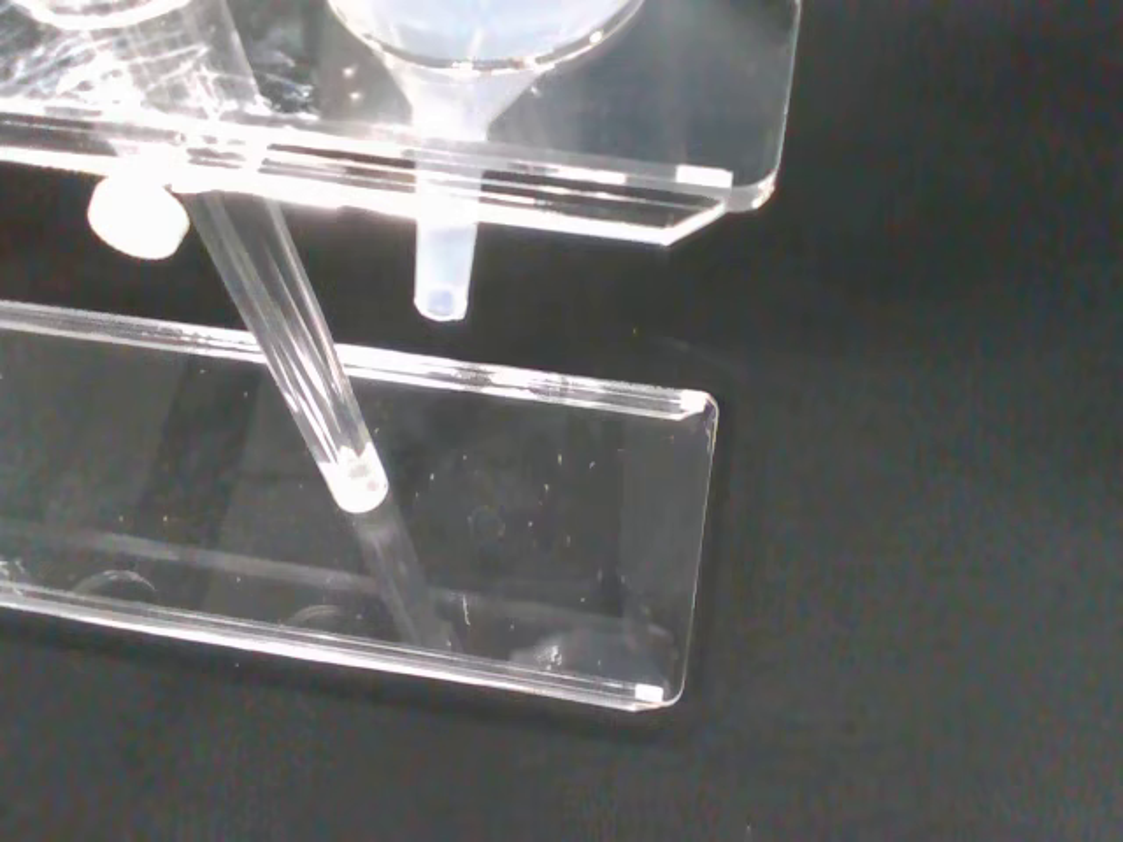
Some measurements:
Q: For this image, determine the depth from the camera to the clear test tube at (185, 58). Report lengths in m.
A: 0.142
